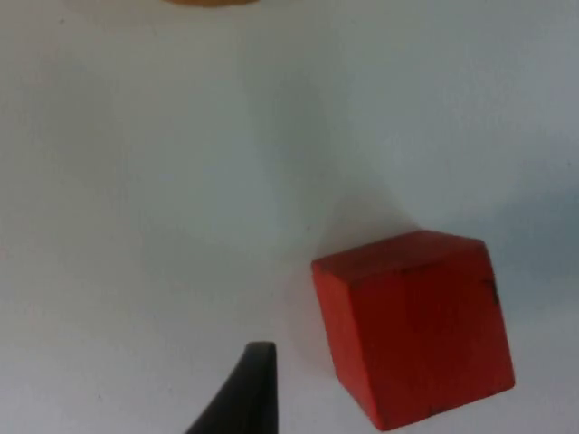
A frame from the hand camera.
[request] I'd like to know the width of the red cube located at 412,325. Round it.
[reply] 0.06 meters
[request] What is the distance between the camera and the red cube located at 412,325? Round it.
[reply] 0.17 meters
